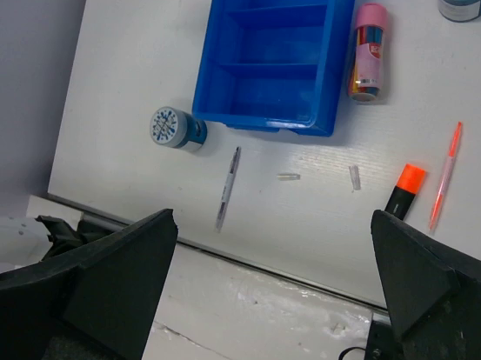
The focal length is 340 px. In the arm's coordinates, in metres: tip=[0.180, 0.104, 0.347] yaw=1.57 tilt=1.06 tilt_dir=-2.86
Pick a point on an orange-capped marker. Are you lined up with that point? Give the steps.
Orange-capped marker: at (412, 176)
Going straight down, the gripper lands at: (396, 216)
Error right in the picture ≈ 0.024 m
Error up in the picture ≈ 0.049 m
Picture right, in the arm's axes = (cos(yaw), sin(yaw)) = (cos(1.57), sin(1.57)) = (0.001, 1.000)
Picture up, in the arm's axes = (-sin(yaw), cos(yaw)) = (-1.000, 0.001)
Move = error right × picture right + error up × picture up = 0.024 × (0.001, 1.000) + 0.049 × (-1.000, 0.001) = (-0.049, 0.024) m
New position = tip + move = (0.180, 0.104) + (-0.049, 0.024) = (0.131, 0.128) m
Length of the move = √((-0.049)² + 0.024²) = 0.055 m
Lined up (within 0.02 m)? 0.055 ≥ 0.02, so no
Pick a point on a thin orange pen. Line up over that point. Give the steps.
Thin orange pen: at (449, 163)
Going straight down, the gripper lands at: (396, 216)
Error right in the picture ≈ 0.066 m
Error up in the picture ≈ 0.065 m
Picture right, in the arm's axes = (cos(yaw), sin(yaw)) = (cos(1.57), sin(1.57)) = (0.001, 1.000)
Picture up, in the arm's axes = (-sin(yaw), cos(yaw)) = (-1.000, 0.001)
Move = error right × picture right + error up × picture up = 0.066 × (0.001, 1.000) + 0.065 × (-1.000, 0.001) = (-0.065, 0.066) m
New position = tip + move = (0.180, 0.104) + (-0.065, 0.066) = (0.115, 0.170) m
Length of the move = √((-0.065)² + 0.066²) = 0.093 m
Lined up before moving (within 0.02 m)? 0.093 ≥ 0.02, so no
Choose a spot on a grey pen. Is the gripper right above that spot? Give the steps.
Grey pen: at (227, 193)
Going straight down, the gripper lands at: (396, 216)
Error right in the picture ≈ -0.265 m
Error up in the picture ≈ 0.036 m
Picture right, in the arm's axes = (cos(yaw), sin(yaw)) = (cos(1.57), sin(1.57)) = (0.001, 1.000)
Picture up, in the arm's axes = (-sin(yaw), cos(yaw)) = (-1.000, 0.001)
Move = error right × picture right + error up × picture up = -0.265 × (0.001, 1.000) + 0.036 × (-1.000, 0.001) = (-0.036, -0.265) m
New position = tip + move = (0.180, 0.104) + (-0.036, -0.265) = (0.144, -0.161) m
Length of the move = √((-0.036)² + (-0.265)²) = 0.267 m
Lined up (within 0.02 m)? 0.267 ≥ 0.02, so no
